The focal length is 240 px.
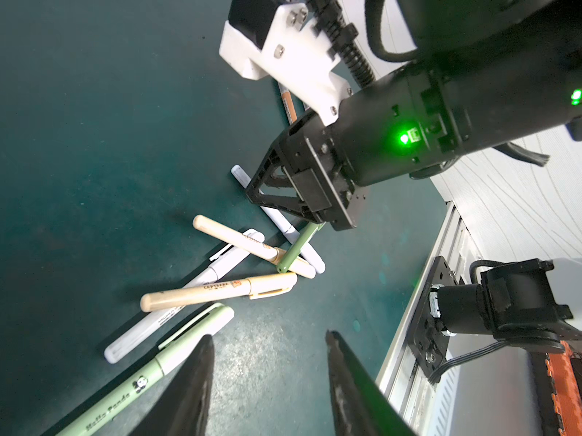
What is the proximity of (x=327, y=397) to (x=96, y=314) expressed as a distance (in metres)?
0.207

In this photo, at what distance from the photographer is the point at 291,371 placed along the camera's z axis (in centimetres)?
22.2

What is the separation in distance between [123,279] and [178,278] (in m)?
0.036

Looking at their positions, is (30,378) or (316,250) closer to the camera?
(30,378)

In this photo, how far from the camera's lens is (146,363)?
15.4 cm

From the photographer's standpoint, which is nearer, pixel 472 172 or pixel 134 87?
pixel 134 87

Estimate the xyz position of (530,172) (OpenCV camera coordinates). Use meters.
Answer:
(0.466, -0.085, 0.523)

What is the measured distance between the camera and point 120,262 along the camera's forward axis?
0.159 metres

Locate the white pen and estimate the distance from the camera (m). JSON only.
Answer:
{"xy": [239, 176], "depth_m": 0.233}

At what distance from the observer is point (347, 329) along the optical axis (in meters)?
0.281

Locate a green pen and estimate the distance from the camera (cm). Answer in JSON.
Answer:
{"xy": [135, 385], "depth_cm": 14.0}

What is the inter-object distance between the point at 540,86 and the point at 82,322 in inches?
9.76

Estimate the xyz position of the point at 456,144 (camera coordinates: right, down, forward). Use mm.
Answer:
(79, -34, 124)

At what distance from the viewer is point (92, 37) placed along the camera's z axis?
0.184 metres

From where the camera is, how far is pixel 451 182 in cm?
60.3

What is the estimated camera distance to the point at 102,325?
145mm

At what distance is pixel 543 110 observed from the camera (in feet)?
0.343

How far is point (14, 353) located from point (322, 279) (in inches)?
9.47

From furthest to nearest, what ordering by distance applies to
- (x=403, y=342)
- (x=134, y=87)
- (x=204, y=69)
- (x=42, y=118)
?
1. (x=403, y=342)
2. (x=204, y=69)
3. (x=134, y=87)
4. (x=42, y=118)
